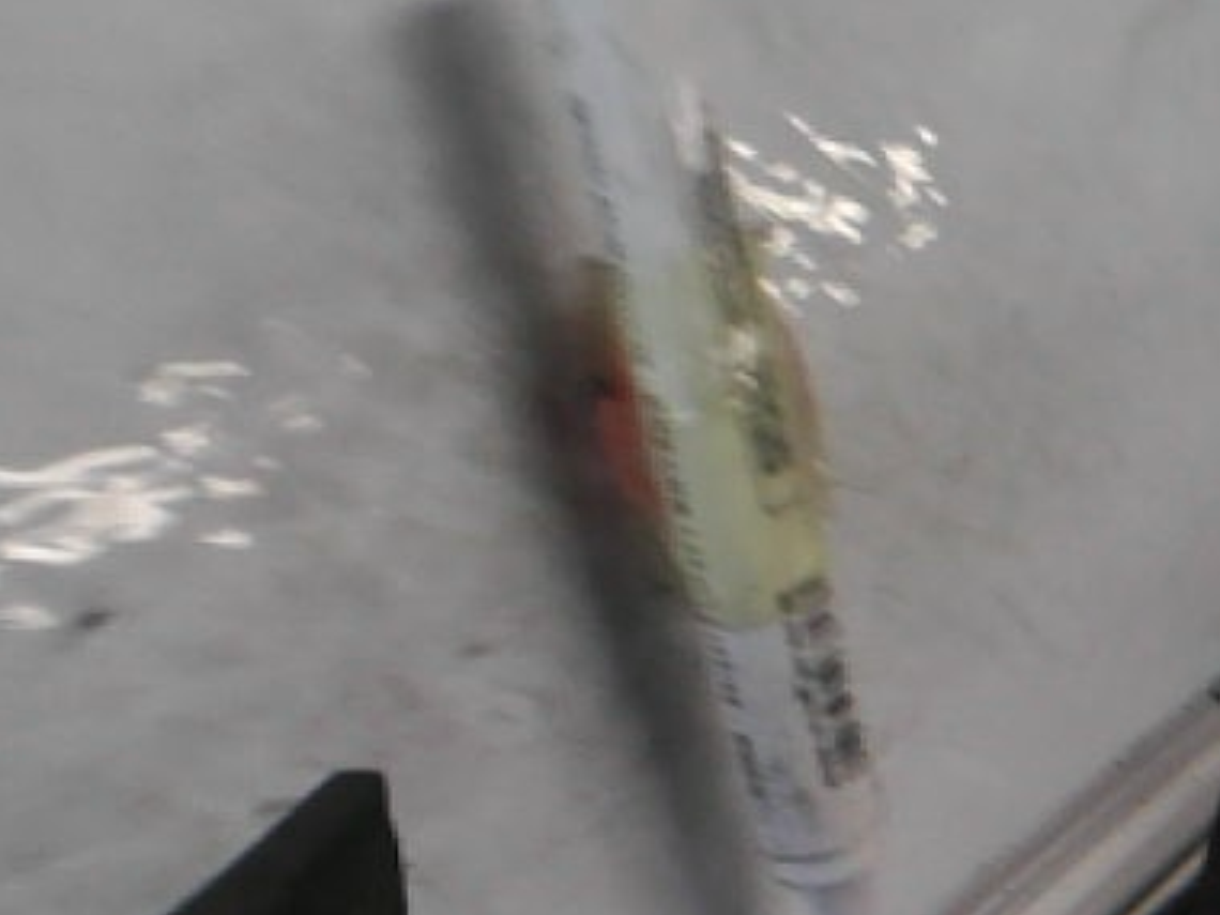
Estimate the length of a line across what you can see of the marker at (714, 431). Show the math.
Real span ≈ 1.9 cm
Edges: (646, 450), (810, 406)
Span in the image = √((810 − 646)² + (450 − 406)²) = 170 px
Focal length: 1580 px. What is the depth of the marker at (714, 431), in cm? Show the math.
Distance = focal length × real span / span in the image = 1580 × 1.9 / 170 = 17.7 cm
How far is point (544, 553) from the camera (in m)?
0.176
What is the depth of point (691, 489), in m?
0.165
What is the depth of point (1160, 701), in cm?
25.1
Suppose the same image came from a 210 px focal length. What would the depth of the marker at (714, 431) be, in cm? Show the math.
Distance = focal length × real span / span in the image = 210 × 1.9 / 170 = 2.3 cm
